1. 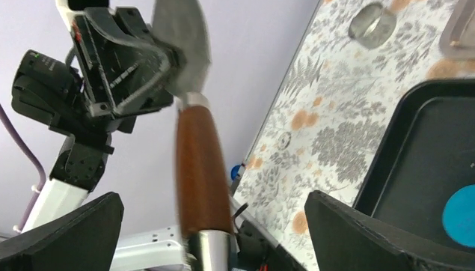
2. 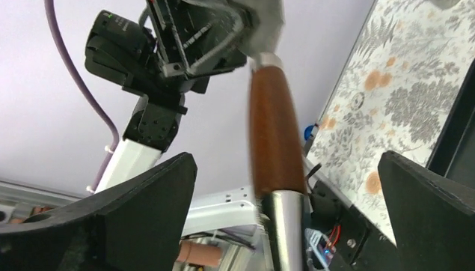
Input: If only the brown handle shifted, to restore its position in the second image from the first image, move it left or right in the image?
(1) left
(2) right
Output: 2
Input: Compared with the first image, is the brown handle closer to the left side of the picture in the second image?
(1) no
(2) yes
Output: 1
